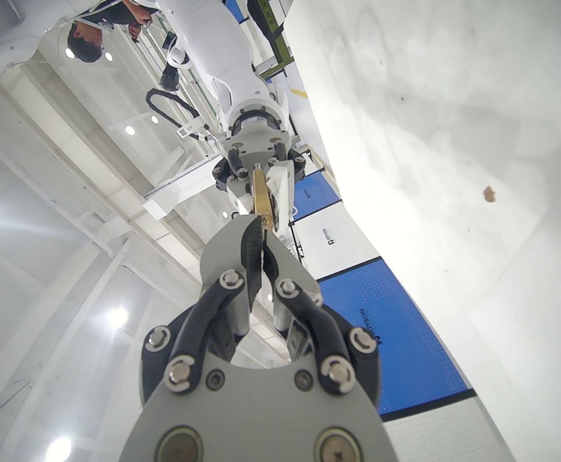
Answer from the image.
<question>Camera distance of the blue panel at <407, 350>? Use m. Roughly is fine. Tell me briefly.</question>
<answer>Looks like 1.8 metres.</answer>
<question>Depth reading at the spot at <111, 113>? Use m. Roughly is fine. Tell me briefly.</question>
<answer>Roughly 3.9 metres.</answer>
<question>Which is the more faraway one, the spot at <103, 293> or the spot at <152, 315>? Tell me briefly.</question>
<answer>Probably the spot at <152, 315>.</answer>
<question>What's the depth of the spot at <105, 82> in this frame? Use m. Roughly is fine. Answer in a sentence.</question>
<answer>The depth is 3.8 metres.</answer>
<question>depth of the spot at <382, 277>
Use m. Roughly is fine. Answer in a sentence.</question>
<answer>It's about 2.3 metres away.</answer>
<question>How far do you reckon the blue panel at <407, 350> is from the spot at <152, 315>? Use m. Roughly is fine. Tell me briefly.</question>
<answer>Somewhere around 3.7 metres.</answer>
<question>Distance of the spot at <333, 244> from camera < 2 metres?</question>
<answer>No.</answer>
